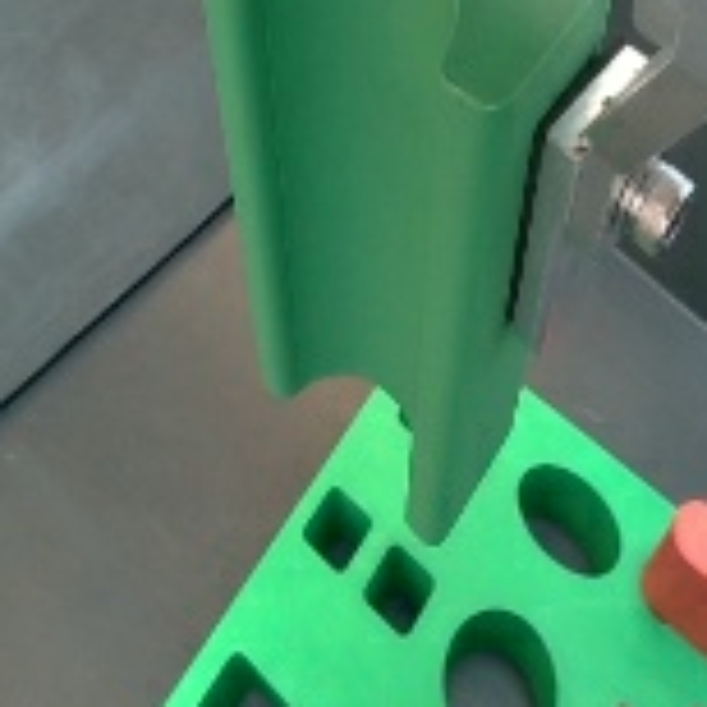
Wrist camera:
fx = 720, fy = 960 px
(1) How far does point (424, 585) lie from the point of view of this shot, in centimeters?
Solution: It's 36.8 cm away.
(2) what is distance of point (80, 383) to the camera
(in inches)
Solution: It's roughly 18.4 in from the lens.
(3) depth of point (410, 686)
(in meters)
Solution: Looks like 0.332 m.
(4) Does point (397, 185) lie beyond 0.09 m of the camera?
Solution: yes
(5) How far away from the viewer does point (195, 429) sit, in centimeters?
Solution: 44.9 cm or so.
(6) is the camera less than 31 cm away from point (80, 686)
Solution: no
